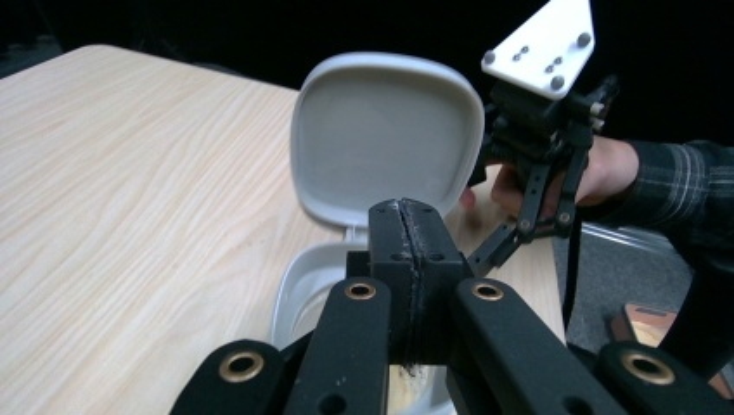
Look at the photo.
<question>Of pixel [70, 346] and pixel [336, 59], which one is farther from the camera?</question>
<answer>Pixel [70, 346]</answer>
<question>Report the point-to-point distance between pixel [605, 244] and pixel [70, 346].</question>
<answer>1432 mm</answer>
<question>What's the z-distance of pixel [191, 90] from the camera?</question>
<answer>444 mm</answer>
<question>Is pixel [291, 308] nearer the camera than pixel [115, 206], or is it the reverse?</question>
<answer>Pixel [291, 308]</answer>
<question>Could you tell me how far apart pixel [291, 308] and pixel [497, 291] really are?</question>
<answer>99 mm</answer>
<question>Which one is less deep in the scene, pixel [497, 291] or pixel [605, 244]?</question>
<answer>Pixel [497, 291]</answer>
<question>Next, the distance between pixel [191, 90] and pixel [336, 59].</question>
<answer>383 mm</answer>
